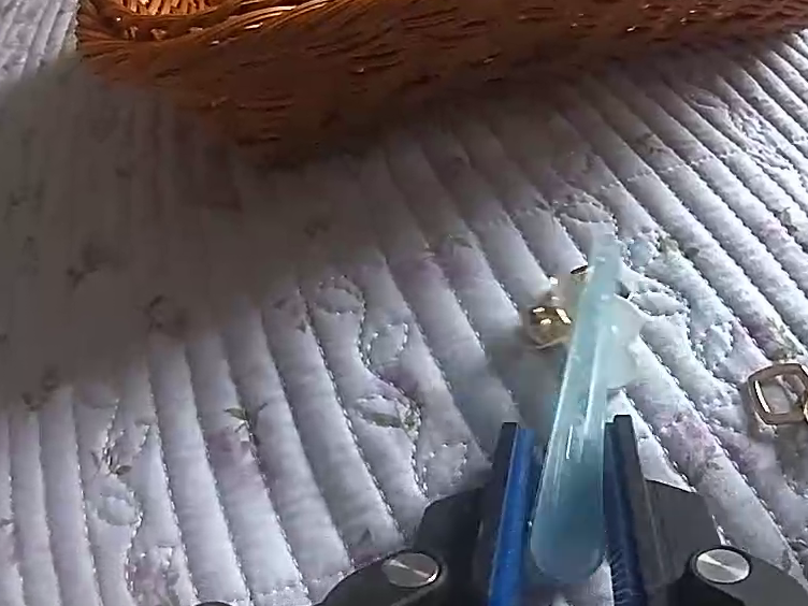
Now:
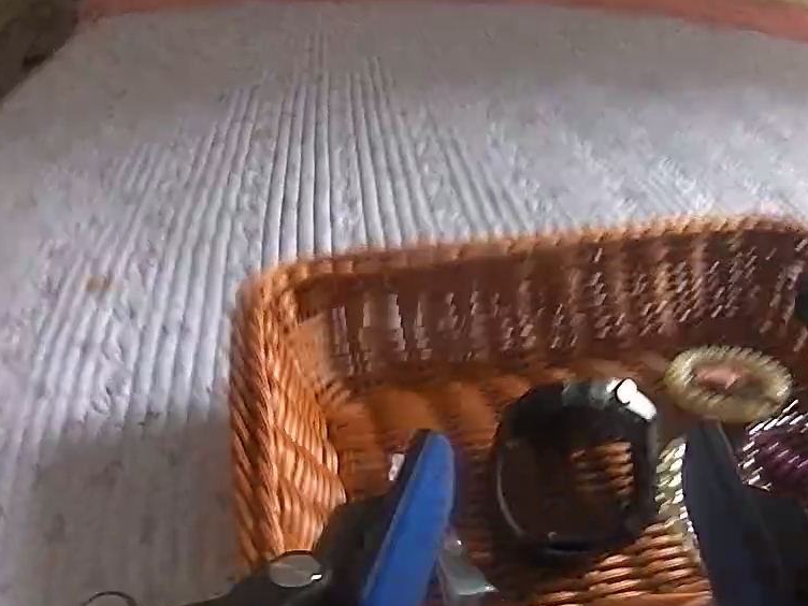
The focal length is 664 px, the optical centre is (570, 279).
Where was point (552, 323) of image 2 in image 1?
out of view
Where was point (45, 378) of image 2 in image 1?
out of view
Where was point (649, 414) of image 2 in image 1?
out of view
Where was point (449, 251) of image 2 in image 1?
out of view
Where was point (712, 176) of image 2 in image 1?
out of view
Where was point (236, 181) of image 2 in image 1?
out of view
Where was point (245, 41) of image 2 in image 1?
out of view
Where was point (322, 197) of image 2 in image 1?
out of view
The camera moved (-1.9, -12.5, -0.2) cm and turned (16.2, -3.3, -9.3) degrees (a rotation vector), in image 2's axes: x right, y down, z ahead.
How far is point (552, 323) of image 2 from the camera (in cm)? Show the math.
In image 1: out of view, so can't triangulate
Depth by eye ≈ 30.1 cm
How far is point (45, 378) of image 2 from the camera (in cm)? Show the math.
In image 1: out of view, so can't triangulate
Depth by eye ≈ 24.4 cm
